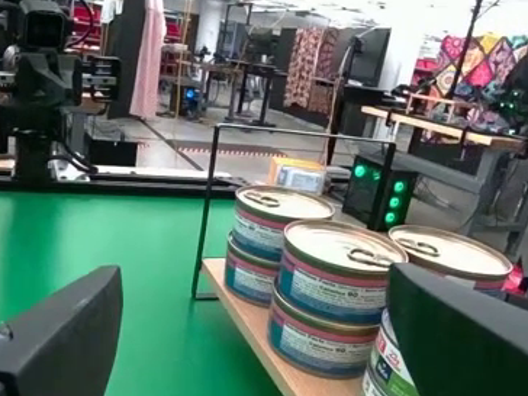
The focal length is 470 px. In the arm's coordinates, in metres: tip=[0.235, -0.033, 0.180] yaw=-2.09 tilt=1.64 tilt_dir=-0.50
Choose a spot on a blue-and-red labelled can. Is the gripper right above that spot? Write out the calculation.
Blue-and-red labelled can: pixel (338, 258)
Going straight down, the gripper lands: below the picture
Offset right in the picture ≈ 0.088 m
Offset up in the picture ≈ 0.193 m
Picture right, in the arm's axes = (cos(yaw), sin(yaw)) = (cos(-2.09), sin(-2.09)) = (-0.496, -0.868)
Picture up, in the arm's axes = (-sin(yaw), cos(yaw)) = (0.868, -0.496)
Move = offset right × picture right + offset up × picture up = 0.088 × (-0.496, -0.868) + 0.193 × (0.868, -0.496) = (0.124, -0.172) m
Goal = tip + move = (0.235, -0.033) + (0.124, -0.172) = (0.359, -0.205) m
Distance to move = √(0.124² + (-0.172)²) = 0.212 m
Lined up (within 0.02 m)? 0.212 ≥ 0.02, so no
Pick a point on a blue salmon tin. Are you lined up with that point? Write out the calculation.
Blue salmon tin: pixel (251, 273)
Going straight down, the gripper lands: below the picture
Offset right in the picture ≈ 0.045 m
Offset up in the picture ≈ 0.268 m
Picture right, in the arm's axes = (cos(yaw), sin(yaw)) = (cos(-2.09), sin(-2.09)) = (-0.496, -0.868)
Picture up, in the arm's axes = (-sin(yaw), cos(yaw)) = (0.868, -0.496)
Move = offset right × picture right + offset up × picture up = 0.045 × (-0.496, -0.868) + 0.268 × (0.868, -0.496) = (0.210, -0.172) m
Goal = tip + move = (0.235, -0.033) + (0.210, -0.172) = (0.445, -0.205) m
Distance to move = √(0.210² + (-0.172)²) = 0.271 m
Lined up (within 0.02 m)? 0.271 ≥ 0.02, so no
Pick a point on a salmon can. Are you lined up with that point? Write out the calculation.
Salmon can: pixel (325, 347)
Going straight down, the gripper lands: below the picture
Offset right in the picture ≈ 0.089 m
Offset up in the picture ≈ 0.177 m
Picture right, in the arm's axes = (cos(yaw), sin(yaw)) = (cos(-2.09), sin(-2.09)) = (-0.496, -0.868)
Picture up, in the arm's axes = (-sin(yaw), cos(yaw)) = (0.868, -0.496)
Move = offset right × picture right + offset up × picture up = 0.089 × (-0.496, -0.868) + 0.177 × (0.868, -0.496) = (0.109, -0.165) m
Goal = tip + move = (0.235, -0.033) + (0.109, -0.165) = (0.344, -0.198) m
Distance to move = √(0.109² + (-0.165)²) = 0.198 m
Lined up (within 0.02 m)? 0.198 ≥ 0.02, so no
